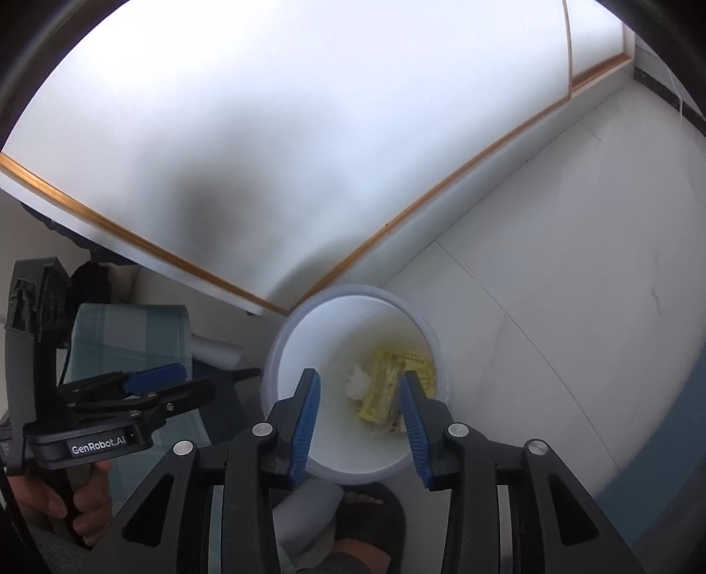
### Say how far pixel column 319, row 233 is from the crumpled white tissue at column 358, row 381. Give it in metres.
0.219 metres

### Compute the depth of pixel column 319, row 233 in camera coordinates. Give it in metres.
0.330 metres

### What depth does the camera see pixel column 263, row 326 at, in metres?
0.613 metres

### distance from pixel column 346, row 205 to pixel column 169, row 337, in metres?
0.330 metres

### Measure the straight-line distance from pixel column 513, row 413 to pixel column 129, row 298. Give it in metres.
1.796 metres

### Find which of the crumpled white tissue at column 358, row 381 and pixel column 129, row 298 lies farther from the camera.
pixel column 129, row 298

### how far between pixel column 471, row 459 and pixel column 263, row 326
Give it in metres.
0.609 metres

